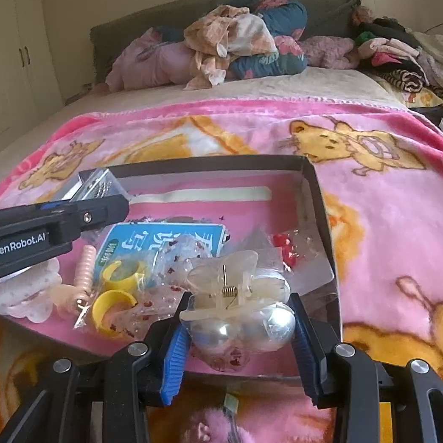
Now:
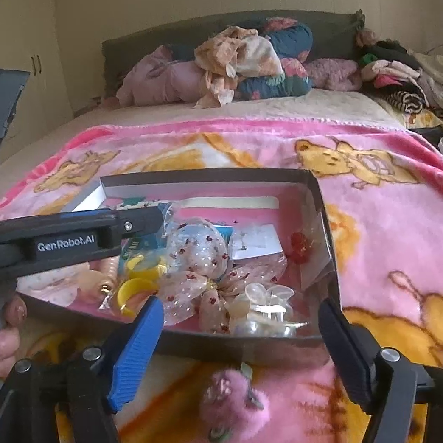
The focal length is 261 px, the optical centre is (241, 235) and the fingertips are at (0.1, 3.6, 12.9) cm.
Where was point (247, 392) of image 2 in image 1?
[229, 436]
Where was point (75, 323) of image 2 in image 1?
[48, 346]
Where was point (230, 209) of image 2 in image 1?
[218, 203]
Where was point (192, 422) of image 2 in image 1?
out of view
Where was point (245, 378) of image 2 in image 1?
[228, 417]
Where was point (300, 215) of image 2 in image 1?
[295, 208]
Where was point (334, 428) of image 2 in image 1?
out of view
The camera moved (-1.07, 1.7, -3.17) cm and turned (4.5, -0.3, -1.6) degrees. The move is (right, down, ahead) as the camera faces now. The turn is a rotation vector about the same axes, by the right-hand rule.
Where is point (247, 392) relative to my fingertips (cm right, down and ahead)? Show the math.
In image 1: (229, 436)
Lens distortion: too large to triangulate
Estimated depth ≈ 11.2 cm
Right of the camera ≈ 0.3 cm
Down from the camera ≈ 7.8 cm
From the fingertips = (right, down, depth) - fingertips = (0.3, 7.8, 11.2) - (0.1, 3.6, 12.9) = (0.2, 4.2, -1.7) cm
Between the fingers? no
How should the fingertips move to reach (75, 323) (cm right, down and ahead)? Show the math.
In image 1: (48, 346)
Lens distortion: too large to triangulate
Estimated depth ≈ 16.0 cm
Right of the camera ≈ -12.6 cm
Down from the camera ≈ 6.7 cm
From the fingertips = (right, down, depth) - fingertips = (-12.6, 6.7, 16.0) - (0.1, 3.6, 12.9) = (-12.7, 3.1, 3.1) cm
Between the fingers? no
